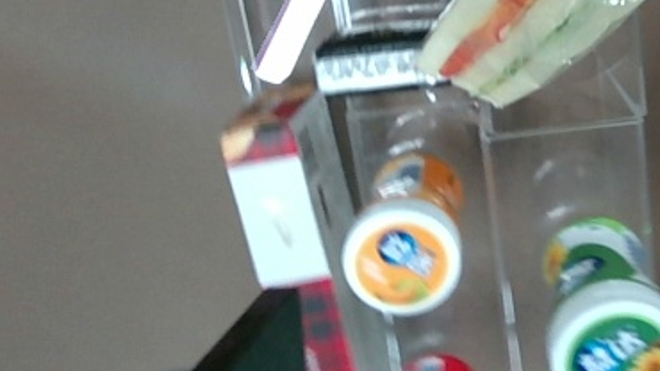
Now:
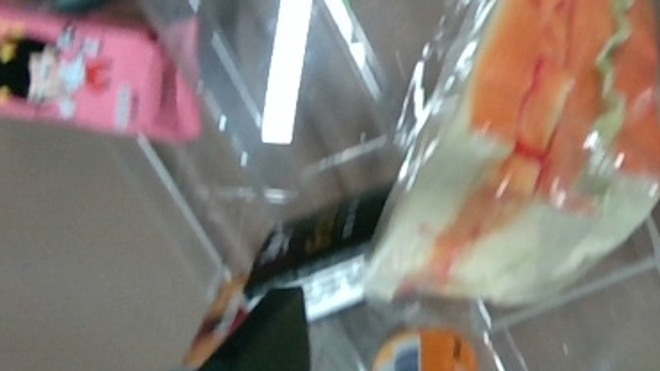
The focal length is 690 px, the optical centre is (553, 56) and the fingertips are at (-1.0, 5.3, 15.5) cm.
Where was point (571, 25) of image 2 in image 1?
out of view
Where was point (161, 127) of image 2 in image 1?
out of view
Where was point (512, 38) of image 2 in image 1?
out of view
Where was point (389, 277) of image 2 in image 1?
[445, 46]
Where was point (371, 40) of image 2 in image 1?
out of view
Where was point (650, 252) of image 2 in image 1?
[635, 112]
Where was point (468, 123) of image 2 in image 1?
out of view
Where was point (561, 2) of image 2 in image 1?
out of view
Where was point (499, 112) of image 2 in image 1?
out of view
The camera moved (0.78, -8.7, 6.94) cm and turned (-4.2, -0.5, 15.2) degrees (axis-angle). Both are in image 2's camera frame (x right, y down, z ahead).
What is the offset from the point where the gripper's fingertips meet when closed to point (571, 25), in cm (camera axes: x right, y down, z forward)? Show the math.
Same point in image 1: out of view, so can't triangulate
Estimated depth ≈ 17.1 cm
Right of the camera = (x - centre x) * depth / focal length = (571 - 553) * 17.1 / 690 = 0.4 cm
Down from the camera = (y - centre y) * depth / focal length = (25 - 56) * 17.1 / 690 = -0.8 cm
Offset = (right, down, depth) - fingertips = (0.4, -0.8, 17.1) - (-1.0, 5.3, 15.5) = (1.4, -6.1, 1.6) cm
Would the fingertips close on that exact spot? no
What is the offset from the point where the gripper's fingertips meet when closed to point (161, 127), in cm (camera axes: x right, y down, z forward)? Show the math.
Same point in image 1: out of view, so can't triangulate
Estimated depth ≈ 32.6 cm
Right of the camera ≈ -18.7 cm
Down from the camera ≈ 3.4 cm
Offset = (right, down, depth) - fingertips = (-18.7, 3.4, 32.6) - (-1.0, 5.3, 15.5) = (-17.7, -1.9, 17.1) cm
Would the fingertips close on that exact spot? no
